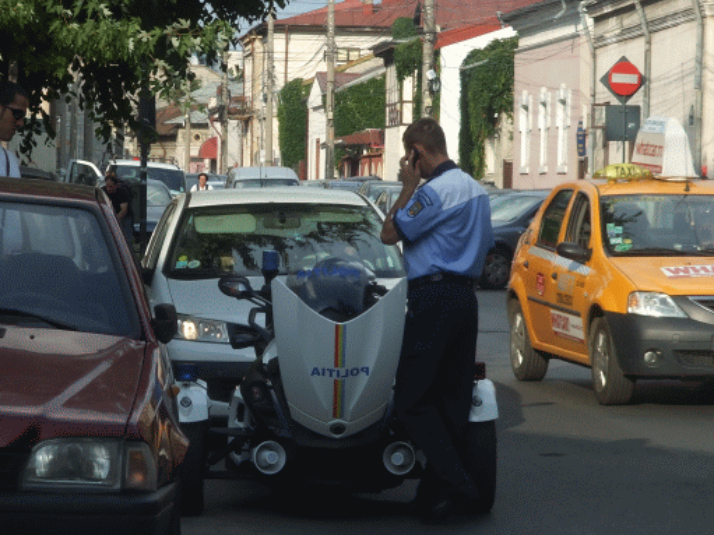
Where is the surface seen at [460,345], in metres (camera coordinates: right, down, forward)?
(0.47, 0.35, 7.05)

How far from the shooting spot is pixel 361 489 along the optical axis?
7.00 metres

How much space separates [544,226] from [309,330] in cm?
684

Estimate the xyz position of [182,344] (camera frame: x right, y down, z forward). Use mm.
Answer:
(-942, 415, 8435)

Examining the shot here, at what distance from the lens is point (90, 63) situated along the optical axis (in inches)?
579

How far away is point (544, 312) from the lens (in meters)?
12.6

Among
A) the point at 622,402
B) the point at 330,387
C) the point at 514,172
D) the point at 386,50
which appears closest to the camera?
the point at 330,387

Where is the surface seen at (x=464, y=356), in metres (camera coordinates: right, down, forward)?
(0.49, 0.41, 7.08)

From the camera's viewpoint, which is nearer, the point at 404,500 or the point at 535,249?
the point at 404,500

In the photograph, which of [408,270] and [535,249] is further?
[535,249]

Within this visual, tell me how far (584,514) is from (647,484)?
3.00ft

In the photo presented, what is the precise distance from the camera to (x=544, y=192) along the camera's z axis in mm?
27490

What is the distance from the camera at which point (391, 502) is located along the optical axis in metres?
7.60

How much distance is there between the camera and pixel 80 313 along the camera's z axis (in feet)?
17.9

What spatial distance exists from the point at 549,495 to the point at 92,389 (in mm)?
3673

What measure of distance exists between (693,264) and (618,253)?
598 millimetres

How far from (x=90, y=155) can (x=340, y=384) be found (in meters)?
60.3

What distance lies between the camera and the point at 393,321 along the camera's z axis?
6698 mm

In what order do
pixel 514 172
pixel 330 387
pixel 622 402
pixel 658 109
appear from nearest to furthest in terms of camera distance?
pixel 330 387, pixel 622 402, pixel 658 109, pixel 514 172

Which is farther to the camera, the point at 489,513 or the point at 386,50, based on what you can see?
the point at 386,50

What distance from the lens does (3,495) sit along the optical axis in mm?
4298

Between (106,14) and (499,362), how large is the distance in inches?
191

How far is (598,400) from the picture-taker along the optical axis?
1138cm
